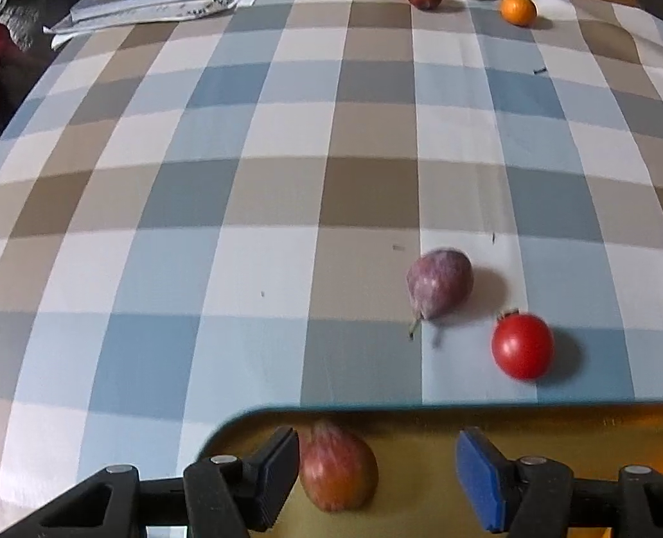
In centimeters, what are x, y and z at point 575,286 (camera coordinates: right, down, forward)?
(15.1, 0.8, 27.2)

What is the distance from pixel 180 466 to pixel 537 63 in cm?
44.5

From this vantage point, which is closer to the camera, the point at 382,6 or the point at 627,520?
the point at 627,520

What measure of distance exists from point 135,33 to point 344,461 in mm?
520

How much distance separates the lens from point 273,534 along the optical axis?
20.6 centimetres

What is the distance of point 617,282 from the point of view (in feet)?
0.890

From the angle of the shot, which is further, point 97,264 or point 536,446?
point 97,264

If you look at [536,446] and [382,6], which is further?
[382,6]

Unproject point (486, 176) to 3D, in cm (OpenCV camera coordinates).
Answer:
(10.8, -6.7, 32.3)

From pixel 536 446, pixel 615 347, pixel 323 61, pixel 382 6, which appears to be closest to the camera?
pixel 536 446

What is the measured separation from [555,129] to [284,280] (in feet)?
0.818

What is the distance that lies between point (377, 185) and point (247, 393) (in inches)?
6.38

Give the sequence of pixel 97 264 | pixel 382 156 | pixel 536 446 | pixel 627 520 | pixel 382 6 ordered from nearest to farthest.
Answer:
pixel 627 520
pixel 536 446
pixel 97 264
pixel 382 156
pixel 382 6

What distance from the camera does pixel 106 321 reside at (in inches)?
11.01

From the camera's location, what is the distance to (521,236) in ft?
0.962

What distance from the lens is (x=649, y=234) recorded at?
0.291m

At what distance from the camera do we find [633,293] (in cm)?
26.7

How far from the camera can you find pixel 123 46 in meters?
0.467

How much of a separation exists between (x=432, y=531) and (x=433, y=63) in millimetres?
374

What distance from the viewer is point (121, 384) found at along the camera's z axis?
0.257 metres

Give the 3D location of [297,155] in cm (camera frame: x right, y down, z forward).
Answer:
(-2.5, -8.2, 34.2)

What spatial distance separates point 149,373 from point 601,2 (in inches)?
24.55

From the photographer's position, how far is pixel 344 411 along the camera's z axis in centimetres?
20.8
